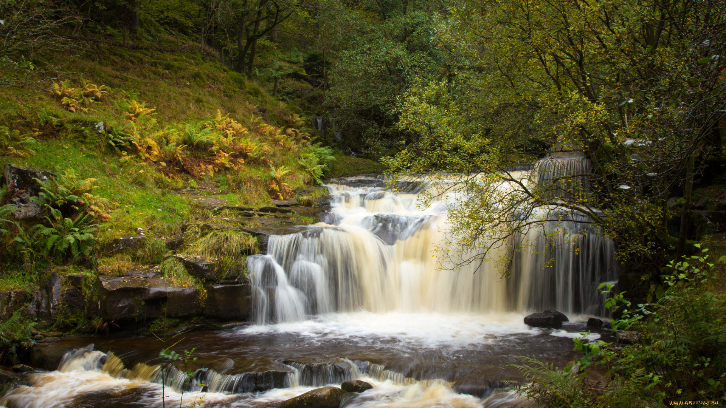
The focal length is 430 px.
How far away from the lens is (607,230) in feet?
23.5

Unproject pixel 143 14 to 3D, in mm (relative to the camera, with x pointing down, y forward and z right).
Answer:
(-9334, 20984, -10783)

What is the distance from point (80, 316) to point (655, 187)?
1138 cm

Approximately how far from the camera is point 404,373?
690 cm

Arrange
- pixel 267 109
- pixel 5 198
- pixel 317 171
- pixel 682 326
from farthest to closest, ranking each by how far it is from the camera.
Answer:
pixel 267 109 > pixel 317 171 > pixel 5 198 > pixel 682 326

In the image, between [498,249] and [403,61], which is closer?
[498,249]

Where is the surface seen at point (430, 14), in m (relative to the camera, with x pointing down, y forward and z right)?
(-9.03, 20.34, 3.21)

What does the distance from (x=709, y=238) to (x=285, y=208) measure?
10322 millimetres

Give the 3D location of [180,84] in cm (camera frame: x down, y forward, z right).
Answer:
(-504, 1794, -765)

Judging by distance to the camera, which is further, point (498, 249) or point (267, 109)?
point (267, 109)

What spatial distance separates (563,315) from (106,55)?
1836cm

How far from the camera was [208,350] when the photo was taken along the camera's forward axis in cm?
791

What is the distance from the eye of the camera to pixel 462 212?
7824 mm

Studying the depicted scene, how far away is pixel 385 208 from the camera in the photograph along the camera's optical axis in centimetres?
1423

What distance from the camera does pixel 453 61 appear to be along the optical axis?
58.5 ft

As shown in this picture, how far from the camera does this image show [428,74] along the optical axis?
698 inches

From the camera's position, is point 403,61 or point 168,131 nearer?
point 168,131

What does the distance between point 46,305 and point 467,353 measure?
27.9ft

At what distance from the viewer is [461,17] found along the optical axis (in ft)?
34.3

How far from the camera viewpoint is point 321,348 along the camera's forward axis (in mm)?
8062

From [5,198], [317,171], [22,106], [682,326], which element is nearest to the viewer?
[682,326]

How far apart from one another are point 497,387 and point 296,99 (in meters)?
20.0

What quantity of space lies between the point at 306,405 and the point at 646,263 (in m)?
6.86
